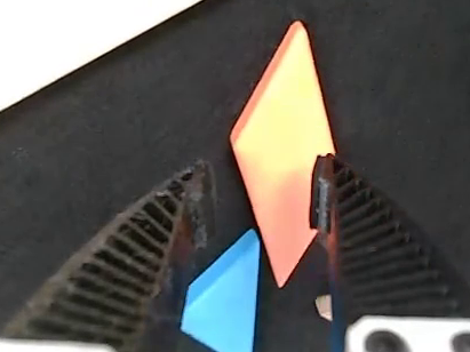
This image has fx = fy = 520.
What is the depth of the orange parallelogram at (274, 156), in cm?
14.1
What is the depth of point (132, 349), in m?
0.077
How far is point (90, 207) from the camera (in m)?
0.143
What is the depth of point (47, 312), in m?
0.082
